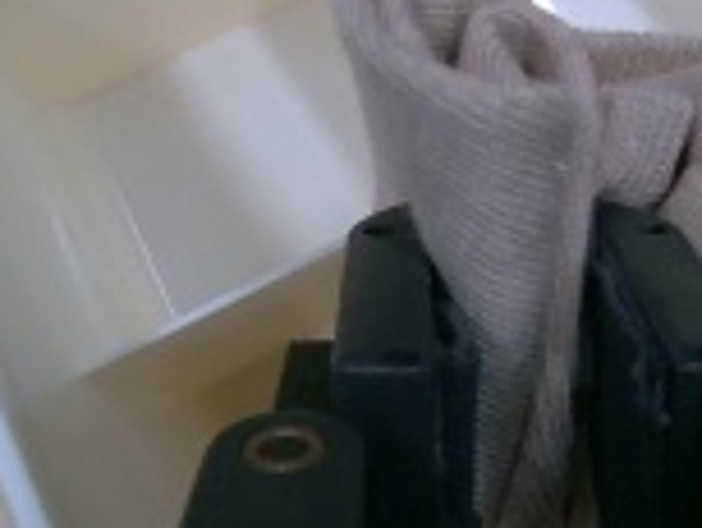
Which one is closer up, pixel x=263, y=39 or pixel x=39, y=461?
Answer: Pixel x=39, y=461
From this vantage point, how far off is the bundled beige knit cloth at x=534, y=185?
Answer: 8.2 cm
How far does the camera sit from pixel x=305, y=420?
Answer: 7.1 cm
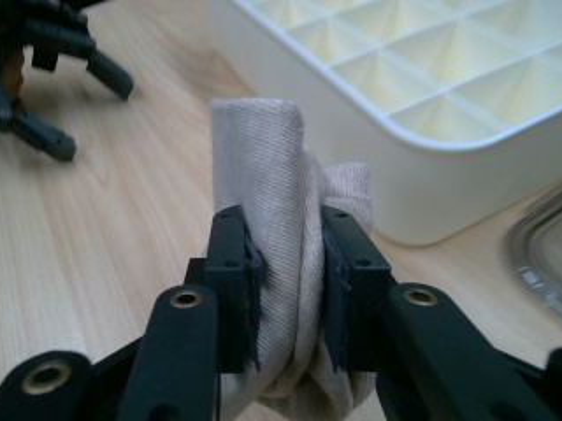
Which one is closer up, pixel x=237, y=55 or the cloth at x=262, y=165?
Answer: The cloth at x=262, y=165
From this vantage point, how far off is pixel x=503, y=155?
Answer: 15.6 cm
How far does the camera sit from pixel x=150, y=92?
Answer: 32.0 cm
